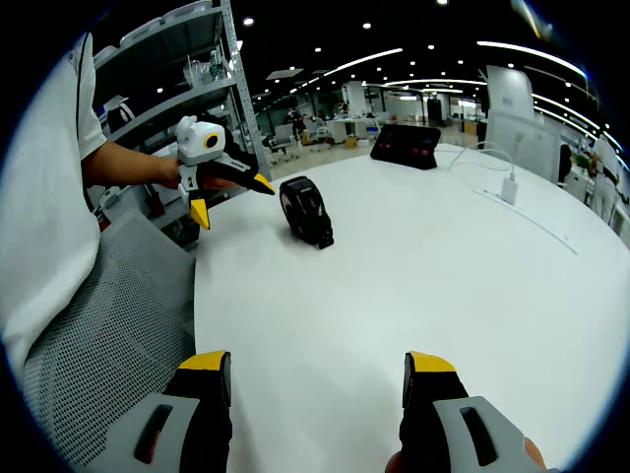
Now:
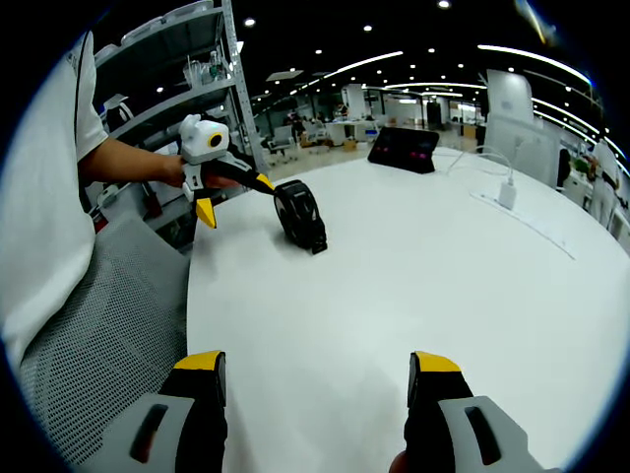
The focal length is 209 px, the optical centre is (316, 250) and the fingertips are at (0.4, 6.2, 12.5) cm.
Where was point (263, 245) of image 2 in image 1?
[268, 242]
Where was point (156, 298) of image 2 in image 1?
[162, 295]
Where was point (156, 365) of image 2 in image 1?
[163, 362]
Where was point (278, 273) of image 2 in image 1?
[282, 270]
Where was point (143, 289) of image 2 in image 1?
[148, 286]
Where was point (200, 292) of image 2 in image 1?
[206, 289]
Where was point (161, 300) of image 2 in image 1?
[168, 297]
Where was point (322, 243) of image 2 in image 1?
[329, 238]
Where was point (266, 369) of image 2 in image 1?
[272, 366]
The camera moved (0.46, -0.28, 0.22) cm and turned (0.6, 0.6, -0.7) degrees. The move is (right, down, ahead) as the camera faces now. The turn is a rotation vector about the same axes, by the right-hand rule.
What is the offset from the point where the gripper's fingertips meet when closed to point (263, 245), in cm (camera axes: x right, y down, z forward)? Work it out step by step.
Match in image 1: (268, 242)
Lens distortion: small
With the camera's turn undone = (268, 242) rotated by (-0.6, -0.6, 0.7) degrees = (266, 244)
Parallax in x = 266 - 263 = 3 px, too small to triangulate
Depth ≈ 33.0 cm
Right of the camera ≈ -8.7 cm
Down from the camera ≈ -0.8 cm
From the fingertips = (right, down, depth) - fingertips = (-8.7, -0.8, 33.0) - (0.4, 6.2, 12.5) = (-9.1, -7.0, 20.5) cm
Between the fingers? no
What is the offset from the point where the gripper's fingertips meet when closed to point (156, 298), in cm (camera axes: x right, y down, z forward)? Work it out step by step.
Match in image 1: (162, 295)
Lens distortion: too large to triangulate
Depth ≈ 21.5 cm
Right of the camera ≈ -21.7 cm
Down from the camera ≈ 6.4 cm
From the fingertips = (right, down, depth) - fingertips = (-21.7, 6.4, 21.5) - (0.4, 6.2, 12.5) = (-22.1, 0.2, 9.0) cm
Between the fingers? no
